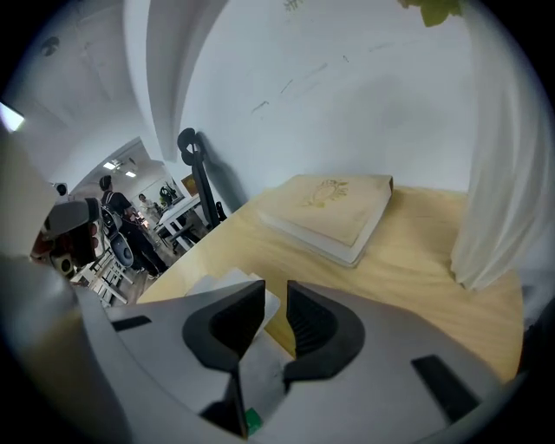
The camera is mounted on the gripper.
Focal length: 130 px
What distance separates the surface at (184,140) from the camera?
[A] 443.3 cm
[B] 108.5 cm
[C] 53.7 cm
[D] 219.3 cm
[C] 53.7 cm
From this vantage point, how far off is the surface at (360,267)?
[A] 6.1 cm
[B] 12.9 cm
[B] 12.9 cm
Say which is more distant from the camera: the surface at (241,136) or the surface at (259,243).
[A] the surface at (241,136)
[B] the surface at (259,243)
[A] the surface at (241,136)
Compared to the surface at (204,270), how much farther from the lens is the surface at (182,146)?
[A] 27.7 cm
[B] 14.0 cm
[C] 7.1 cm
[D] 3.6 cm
[A] 27.7 cm
